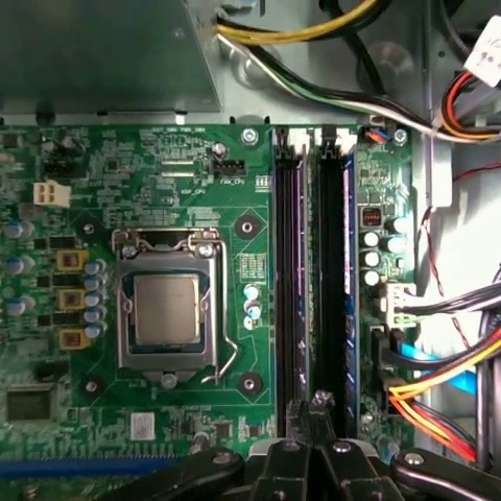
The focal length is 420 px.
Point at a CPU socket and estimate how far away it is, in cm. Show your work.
Pixel: (167, 310)
Edge pixels: (170, 230), (170, 373)
Size in the image = 373 - 230 = 143 px
Actual size ≈ 6.7 cm
Depth = focal length · actual size / size in the image = 420 · 6.7 / 143 = 19.7 cm
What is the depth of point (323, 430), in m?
0.120
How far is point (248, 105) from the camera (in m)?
0.208
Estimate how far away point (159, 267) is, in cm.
19.3
